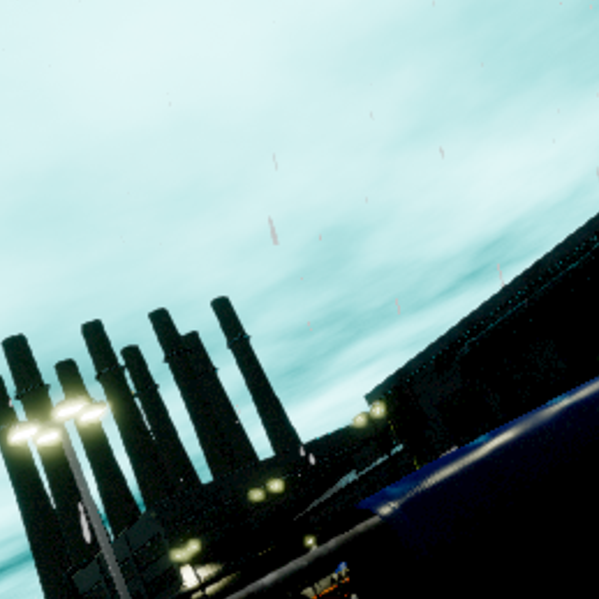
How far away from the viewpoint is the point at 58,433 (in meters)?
22.5

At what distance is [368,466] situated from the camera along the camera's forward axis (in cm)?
6933

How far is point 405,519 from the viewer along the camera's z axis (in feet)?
4.76

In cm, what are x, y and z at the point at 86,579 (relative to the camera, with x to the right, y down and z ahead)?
(-2160, 2992, 8890)

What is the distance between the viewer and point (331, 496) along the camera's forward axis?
69018 mm

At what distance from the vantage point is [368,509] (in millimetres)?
1594

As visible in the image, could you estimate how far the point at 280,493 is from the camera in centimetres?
8074

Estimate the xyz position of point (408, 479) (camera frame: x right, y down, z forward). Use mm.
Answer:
(239, 381, 1579)

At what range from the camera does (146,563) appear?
7761 cm

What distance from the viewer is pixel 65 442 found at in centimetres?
2229

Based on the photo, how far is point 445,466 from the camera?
1.61m
